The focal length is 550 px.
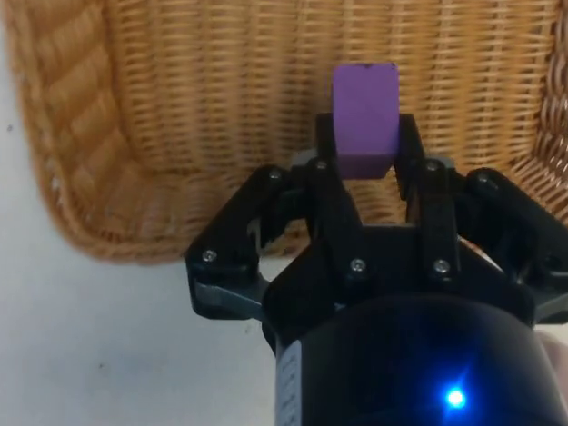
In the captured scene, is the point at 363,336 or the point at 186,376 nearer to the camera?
the point at 363,336

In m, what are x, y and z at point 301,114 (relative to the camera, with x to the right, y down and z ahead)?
(0.010, -0.056, 0.319)

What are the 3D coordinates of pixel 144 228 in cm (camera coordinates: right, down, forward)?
(-7.5, 0.8, 29.7)

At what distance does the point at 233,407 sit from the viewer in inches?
17.21

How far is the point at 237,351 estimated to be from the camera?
1.348 ft

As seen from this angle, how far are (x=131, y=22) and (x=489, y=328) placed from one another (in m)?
0.251

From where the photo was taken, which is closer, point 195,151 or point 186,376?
point 195,151

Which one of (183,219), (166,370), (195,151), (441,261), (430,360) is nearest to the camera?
(430,360)

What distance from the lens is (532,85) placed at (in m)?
0.315

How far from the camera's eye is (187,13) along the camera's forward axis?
0.964 ft

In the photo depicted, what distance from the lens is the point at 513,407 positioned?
100 millimetres

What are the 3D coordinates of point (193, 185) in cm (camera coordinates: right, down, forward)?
(-5.3, -1.6, 32.3)

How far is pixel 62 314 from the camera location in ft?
1.295

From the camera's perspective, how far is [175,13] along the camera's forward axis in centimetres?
29.4

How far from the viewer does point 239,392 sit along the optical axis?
0.430 metres

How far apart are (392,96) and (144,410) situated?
33.6 centimetres

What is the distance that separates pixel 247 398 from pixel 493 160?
25.5 centimetres

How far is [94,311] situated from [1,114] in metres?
0.146

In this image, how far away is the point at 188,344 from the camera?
40.8 cm

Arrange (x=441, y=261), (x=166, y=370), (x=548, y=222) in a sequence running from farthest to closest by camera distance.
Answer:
1. (x=166, y=370)
2. (x=548, y=222)
3. (x=441, y=261)

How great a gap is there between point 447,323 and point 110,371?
36.1 centimetres

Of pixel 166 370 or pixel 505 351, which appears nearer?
pixel 505 351

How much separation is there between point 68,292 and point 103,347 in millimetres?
52
